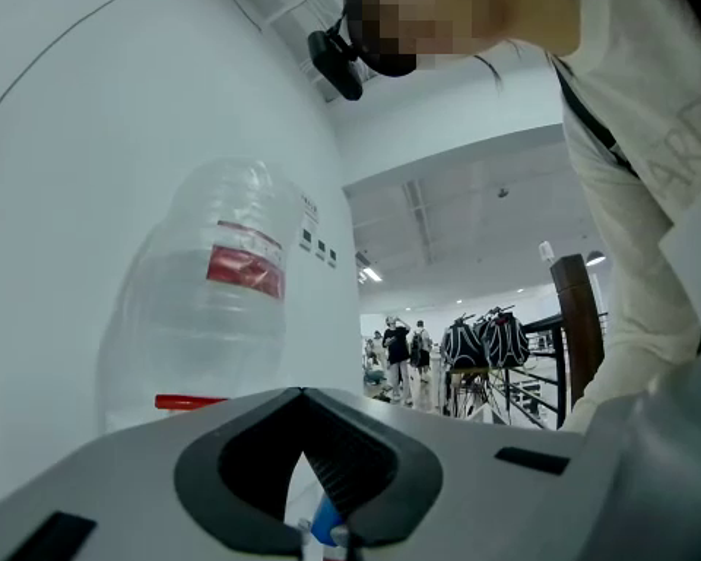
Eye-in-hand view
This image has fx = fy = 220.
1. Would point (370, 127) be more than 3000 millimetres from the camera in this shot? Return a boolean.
False
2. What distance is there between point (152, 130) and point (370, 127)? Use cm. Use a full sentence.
distance from point (152, 130) to point (370, 127) is roughly 198.7 centimetres
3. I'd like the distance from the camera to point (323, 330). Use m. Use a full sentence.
The camera is separated from point (323, 330) by 1.014 metres.
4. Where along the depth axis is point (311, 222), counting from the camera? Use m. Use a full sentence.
Measured from the camera, point (311, 222) is 1.067 metres away.
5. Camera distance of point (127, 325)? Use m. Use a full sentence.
The camera sees point (127, 325) at a depth of 0.251 metres.
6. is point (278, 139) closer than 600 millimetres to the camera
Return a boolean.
False
